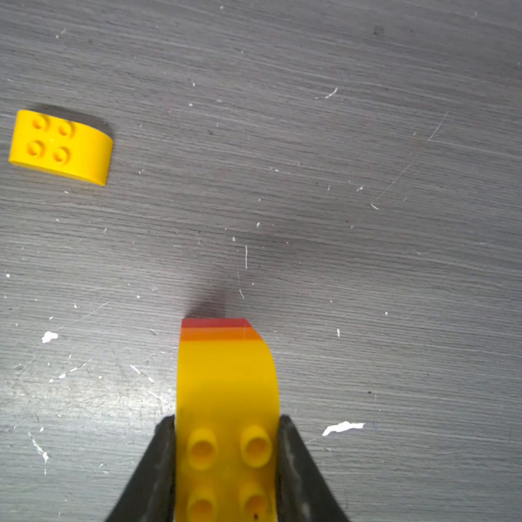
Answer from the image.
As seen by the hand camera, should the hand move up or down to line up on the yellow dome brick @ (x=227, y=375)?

It's up.

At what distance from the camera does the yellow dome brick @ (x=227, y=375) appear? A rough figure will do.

About 10 centimeters.

